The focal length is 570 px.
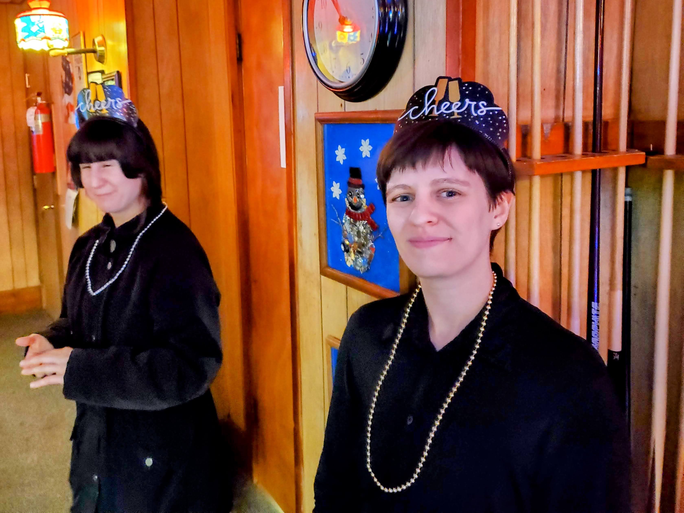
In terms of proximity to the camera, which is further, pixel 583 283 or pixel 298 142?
pixel 298 142

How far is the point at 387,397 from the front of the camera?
1.03m

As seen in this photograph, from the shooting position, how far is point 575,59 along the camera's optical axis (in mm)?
1170

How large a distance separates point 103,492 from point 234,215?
1.07 metres

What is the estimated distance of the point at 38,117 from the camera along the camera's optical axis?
13.3ft

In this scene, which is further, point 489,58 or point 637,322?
point 637,322

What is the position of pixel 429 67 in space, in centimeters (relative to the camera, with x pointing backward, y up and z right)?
(-113, 37, 17)

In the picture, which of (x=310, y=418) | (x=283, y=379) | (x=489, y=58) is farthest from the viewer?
(x=283, y=379)

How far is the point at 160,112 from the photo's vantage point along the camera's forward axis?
8.34 feet

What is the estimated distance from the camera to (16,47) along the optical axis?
4566 millimetres

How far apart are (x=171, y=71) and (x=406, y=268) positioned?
1.72 metres

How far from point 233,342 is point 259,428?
14.5 inches

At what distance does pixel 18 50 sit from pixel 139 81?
2.86 meters

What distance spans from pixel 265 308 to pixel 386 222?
1.01 metres

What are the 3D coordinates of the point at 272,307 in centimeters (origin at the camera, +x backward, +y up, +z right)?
(-212, -19, -26)

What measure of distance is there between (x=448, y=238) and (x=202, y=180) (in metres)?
1.73

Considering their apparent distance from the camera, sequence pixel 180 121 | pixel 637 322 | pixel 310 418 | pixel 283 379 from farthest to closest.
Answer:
1. pixel 180 121
2. pixel 283 379
3. pixel 310 418
4. pixel 637 322

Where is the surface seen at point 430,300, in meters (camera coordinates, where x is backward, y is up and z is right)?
(-1.01, -0.08, 0.16)

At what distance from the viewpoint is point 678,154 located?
124cm

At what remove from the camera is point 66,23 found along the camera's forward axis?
3139mm

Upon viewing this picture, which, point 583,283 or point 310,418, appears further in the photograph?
point 310,418

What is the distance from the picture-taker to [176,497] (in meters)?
1.57

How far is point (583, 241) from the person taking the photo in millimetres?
1356
